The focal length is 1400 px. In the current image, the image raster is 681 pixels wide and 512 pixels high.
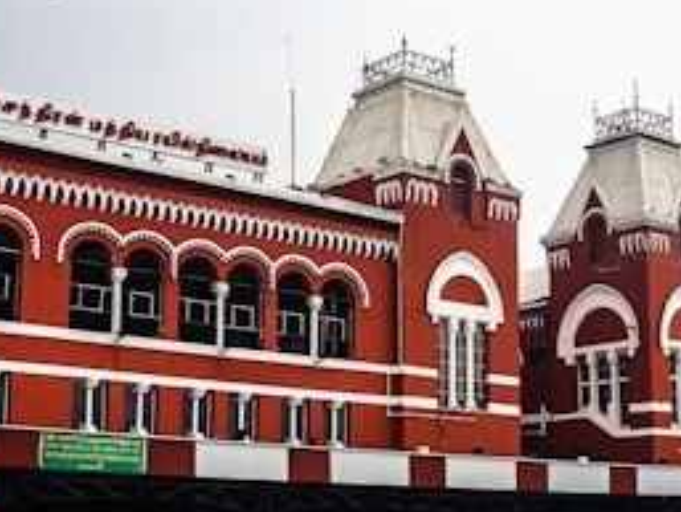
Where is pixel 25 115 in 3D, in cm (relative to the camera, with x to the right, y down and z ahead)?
(-798, -355, 3591)

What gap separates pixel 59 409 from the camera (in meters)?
34.5

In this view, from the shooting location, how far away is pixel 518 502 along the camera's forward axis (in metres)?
36.8

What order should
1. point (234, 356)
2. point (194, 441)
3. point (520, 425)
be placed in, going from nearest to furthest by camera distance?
point (194, 441) < point (234, 356) < point (520, 425)

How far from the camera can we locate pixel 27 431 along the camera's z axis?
2851 cm

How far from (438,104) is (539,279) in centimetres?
1354

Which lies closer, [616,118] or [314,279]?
[314,279]

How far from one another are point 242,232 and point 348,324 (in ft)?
14.7

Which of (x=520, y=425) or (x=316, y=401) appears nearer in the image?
(x=316, y=401)

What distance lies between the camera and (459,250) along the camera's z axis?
144ft

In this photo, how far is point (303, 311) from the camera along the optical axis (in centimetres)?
4015

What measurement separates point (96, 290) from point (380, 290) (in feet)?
30.5

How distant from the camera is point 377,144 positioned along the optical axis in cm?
4446

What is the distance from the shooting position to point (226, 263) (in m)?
38.4

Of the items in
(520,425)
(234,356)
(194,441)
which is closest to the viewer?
(194,441)

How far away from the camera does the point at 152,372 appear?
36.4m

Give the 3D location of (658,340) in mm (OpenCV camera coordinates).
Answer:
(10995, 2932, 48032)

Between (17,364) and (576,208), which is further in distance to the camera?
(576,208)

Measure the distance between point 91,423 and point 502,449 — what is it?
46.5 feet

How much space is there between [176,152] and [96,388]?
23.9ft

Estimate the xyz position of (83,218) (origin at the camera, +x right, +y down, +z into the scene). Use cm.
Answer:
(-652, -93, 3588)

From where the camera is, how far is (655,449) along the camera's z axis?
154 ft

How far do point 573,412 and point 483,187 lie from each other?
9918 millimetres
